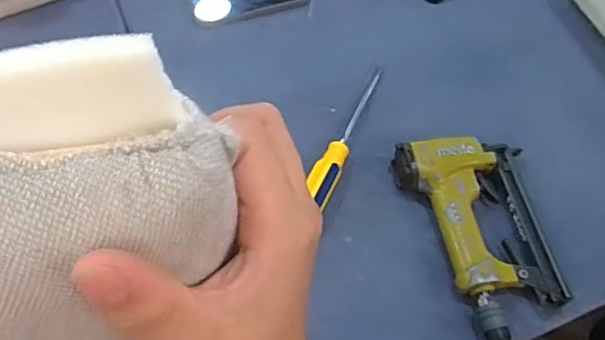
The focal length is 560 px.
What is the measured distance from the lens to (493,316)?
0.523m

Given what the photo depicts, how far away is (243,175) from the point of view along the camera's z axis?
0.727ft

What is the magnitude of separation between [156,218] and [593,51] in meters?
0.718

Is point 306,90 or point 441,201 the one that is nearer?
point 441,201

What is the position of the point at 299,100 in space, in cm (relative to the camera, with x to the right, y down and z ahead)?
(-0.3, -8.8, 70.6)

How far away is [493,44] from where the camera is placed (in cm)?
73.8

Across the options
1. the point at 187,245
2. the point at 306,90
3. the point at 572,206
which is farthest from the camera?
the point at 306,90

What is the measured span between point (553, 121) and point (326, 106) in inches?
10.76

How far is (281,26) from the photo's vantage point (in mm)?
771

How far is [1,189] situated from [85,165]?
0.99 inches

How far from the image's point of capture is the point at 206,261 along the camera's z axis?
8.47 inches

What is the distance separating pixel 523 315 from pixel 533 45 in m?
0.364

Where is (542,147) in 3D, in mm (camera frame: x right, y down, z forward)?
(278, -26, 650)

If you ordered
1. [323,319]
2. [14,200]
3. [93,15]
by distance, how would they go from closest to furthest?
[14,200]
[323,319]
[93,15]

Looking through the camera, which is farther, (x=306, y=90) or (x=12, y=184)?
(x=306, y=90)

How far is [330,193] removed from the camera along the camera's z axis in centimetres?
59.6

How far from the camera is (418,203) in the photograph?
2.003 ft

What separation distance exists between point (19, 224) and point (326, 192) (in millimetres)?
438

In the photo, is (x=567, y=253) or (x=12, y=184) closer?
(x=12, y=184)

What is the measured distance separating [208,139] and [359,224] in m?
0.433

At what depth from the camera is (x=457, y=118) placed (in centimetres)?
68.4

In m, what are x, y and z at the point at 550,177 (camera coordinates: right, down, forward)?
(0.282, 0.008, 0.635)

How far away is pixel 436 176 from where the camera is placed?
598 mm
